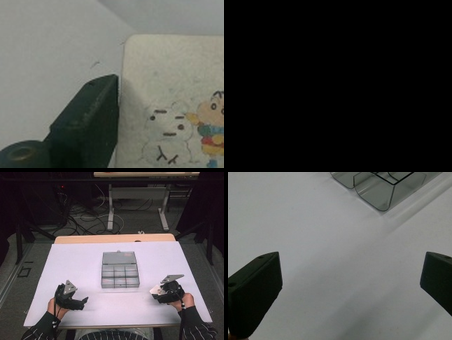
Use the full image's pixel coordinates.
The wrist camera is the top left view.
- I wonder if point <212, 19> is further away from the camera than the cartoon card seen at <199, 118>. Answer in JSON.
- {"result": true}
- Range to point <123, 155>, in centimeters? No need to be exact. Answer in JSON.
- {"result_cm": 9}
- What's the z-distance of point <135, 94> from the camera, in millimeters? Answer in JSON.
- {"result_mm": 98}
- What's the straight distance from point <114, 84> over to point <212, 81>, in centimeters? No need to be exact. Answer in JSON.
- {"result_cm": 3}
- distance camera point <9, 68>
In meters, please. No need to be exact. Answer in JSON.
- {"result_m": 0.17}
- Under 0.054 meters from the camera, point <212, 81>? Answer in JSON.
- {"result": false}
